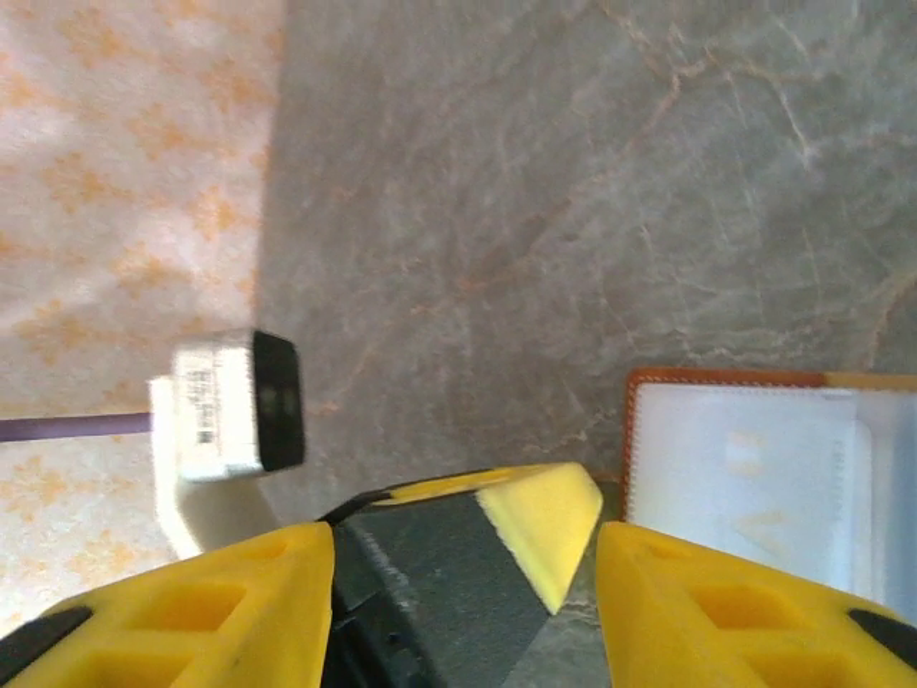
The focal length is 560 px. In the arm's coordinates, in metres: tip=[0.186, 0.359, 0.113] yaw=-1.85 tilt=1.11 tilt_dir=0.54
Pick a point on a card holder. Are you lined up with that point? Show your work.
Card holder: pixel (784, 472)
Spot straight below the gripper: (741, 518)
Error right in the picture ≈ 0.011 m
Error up in the picture ≈ 0.012 m
Picture right, in the arm's axes = (cos(yaw), sin(yaw)) = (cos(-1.85), sin(-1.85)) = (-0.276, -0.961)
Picture up, in the arm's axes = (-sin(yaw), cos(yaw)) = (0.961, -0.276)
Move = error right × picture right + error up × picture up = 0.011 × (-0.276, -0.961) + 0.012 × (0.961, -0.276) = (0.008, -0.014) m
Goal = tip + move = (0.186, 0.359) + (0.008, -0.014) = (0.194, 0.345) m
Length of the move = √(0.008² + (-0.014)²) = 0.016 m
Lined up (within 0.02 m)? 0.016 < 0.02, so yes
